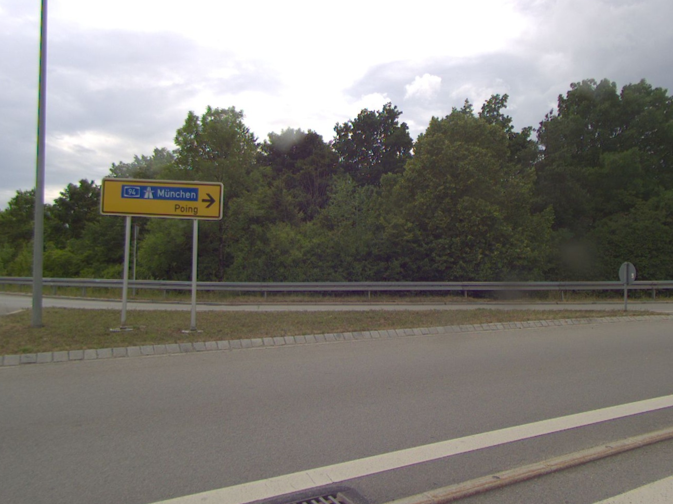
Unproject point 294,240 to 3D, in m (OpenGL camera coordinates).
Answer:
(-1.93, 0.52, -23.66)

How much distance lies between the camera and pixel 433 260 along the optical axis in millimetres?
21715

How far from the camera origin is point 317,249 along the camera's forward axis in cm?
2191

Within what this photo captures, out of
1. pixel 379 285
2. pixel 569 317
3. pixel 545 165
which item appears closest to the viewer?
pixel 569 317

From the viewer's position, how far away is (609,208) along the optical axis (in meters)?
30.8

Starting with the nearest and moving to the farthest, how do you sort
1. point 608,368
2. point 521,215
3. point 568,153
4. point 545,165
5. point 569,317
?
1. point 608,368
2. point 569,317
3. point 521,215
4. point 545,165
5. point 568,153

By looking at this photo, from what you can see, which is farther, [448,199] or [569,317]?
[448,199]

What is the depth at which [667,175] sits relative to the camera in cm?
3201

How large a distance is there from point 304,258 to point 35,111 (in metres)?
13.2

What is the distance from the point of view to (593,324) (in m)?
11.1

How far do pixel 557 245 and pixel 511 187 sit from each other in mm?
7508

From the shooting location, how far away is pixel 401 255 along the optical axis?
21.4m

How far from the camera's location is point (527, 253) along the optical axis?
2174cm

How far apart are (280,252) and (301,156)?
2594 centimetres

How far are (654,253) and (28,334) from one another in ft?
92.9

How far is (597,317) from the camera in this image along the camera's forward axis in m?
11.9

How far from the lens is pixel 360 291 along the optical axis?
21.1 m

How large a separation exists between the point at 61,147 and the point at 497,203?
1911 centimetres

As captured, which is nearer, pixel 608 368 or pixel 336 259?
pixel 608 368

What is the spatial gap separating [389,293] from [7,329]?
14.5 metres

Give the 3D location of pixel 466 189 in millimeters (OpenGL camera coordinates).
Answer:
(6053, 2811, -23750)

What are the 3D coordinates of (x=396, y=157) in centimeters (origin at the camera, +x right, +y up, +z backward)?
(471, 714, -4006)

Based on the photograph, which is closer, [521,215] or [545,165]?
[521,215]
